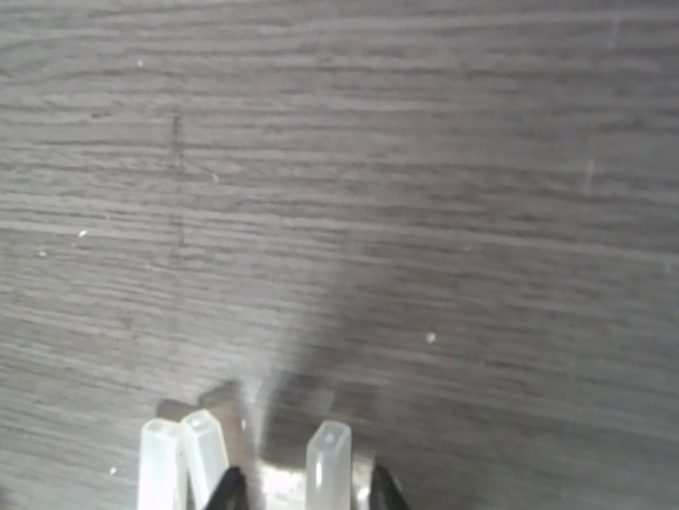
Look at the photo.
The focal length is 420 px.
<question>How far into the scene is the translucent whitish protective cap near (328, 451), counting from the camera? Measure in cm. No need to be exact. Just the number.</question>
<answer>9</answer>
